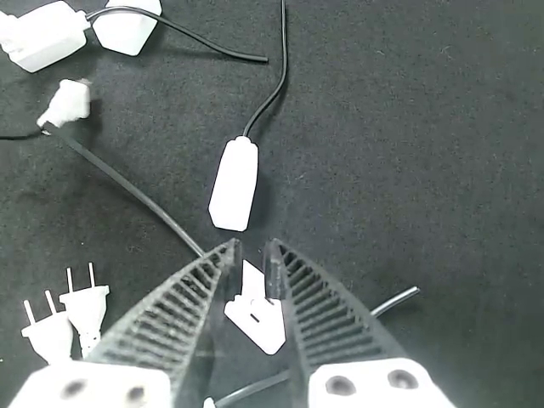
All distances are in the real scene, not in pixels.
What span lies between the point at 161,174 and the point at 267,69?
106mm

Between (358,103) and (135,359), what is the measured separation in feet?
0.746

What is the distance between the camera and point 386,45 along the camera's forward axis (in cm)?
28.1

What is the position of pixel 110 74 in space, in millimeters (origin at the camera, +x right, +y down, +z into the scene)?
(-111, -88, 274)

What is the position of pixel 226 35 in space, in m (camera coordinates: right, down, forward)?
(-0.030, -0.120, 0.285)

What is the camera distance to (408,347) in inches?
8.48

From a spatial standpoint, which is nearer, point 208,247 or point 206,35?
point 208,247

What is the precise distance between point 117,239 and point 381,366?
0.195 m

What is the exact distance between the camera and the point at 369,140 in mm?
256

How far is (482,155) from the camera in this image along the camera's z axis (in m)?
0.252

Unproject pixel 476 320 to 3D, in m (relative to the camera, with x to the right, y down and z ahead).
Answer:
(0.118, 0.069, 0.220)

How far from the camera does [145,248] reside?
0.234 m

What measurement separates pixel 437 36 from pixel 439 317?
0.199 m

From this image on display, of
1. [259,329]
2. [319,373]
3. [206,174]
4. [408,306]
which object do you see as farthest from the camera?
[206,174]

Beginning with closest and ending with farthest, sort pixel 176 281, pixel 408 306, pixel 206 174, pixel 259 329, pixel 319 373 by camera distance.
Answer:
pixel 319 373 < pixel 176 281 < pixel 259 329 < pixel 408 306 < pixel 206 174

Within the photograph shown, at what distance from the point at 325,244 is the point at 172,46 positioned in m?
0.180

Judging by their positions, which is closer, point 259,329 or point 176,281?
point 176,281

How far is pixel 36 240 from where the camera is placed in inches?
9.30

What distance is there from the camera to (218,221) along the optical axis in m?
0.226

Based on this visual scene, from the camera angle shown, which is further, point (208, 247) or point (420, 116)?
point (420, 116)

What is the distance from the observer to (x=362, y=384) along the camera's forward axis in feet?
0.244

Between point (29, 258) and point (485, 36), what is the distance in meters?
0.344

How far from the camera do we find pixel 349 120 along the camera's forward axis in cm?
26.1
